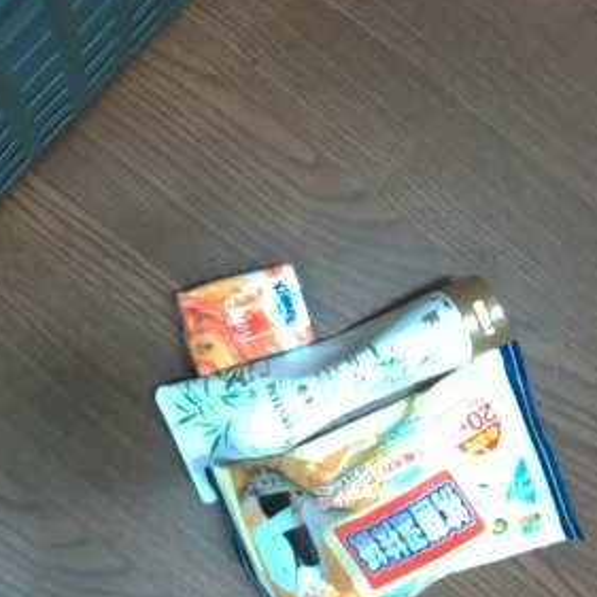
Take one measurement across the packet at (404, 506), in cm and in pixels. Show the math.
Real size ≈ 20.5 cm
Edges: (248, 573), (549, 445)
Size in pixels = √((549 - 248)² + (573 - 445)²) = 327 px
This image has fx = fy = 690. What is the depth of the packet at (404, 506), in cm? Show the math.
Depth = focal length × real size / size in pixels = 690 × 20.5 / 327 = 43.3 cm
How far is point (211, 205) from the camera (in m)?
0.45
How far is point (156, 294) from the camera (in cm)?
44.0
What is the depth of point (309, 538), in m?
0.39
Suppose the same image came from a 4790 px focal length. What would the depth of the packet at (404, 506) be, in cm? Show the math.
Depth = focal length × real size / size in pixels = 4790 × 20.5 / 327 = 300.3 cm
